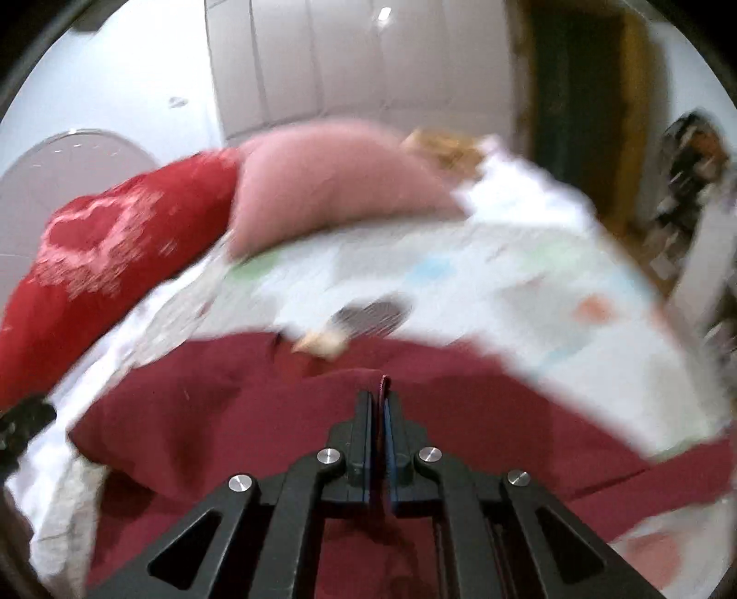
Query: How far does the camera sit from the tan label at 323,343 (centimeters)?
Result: 24.8 centimeters
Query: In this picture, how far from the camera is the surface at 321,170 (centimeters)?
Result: 37.0 centimeters
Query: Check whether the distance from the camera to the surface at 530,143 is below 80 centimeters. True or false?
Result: False
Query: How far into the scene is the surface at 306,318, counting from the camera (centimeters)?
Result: 30.3 centimeters
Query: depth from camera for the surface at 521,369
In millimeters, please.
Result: 219 millimeters
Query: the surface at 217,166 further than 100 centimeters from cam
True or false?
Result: False
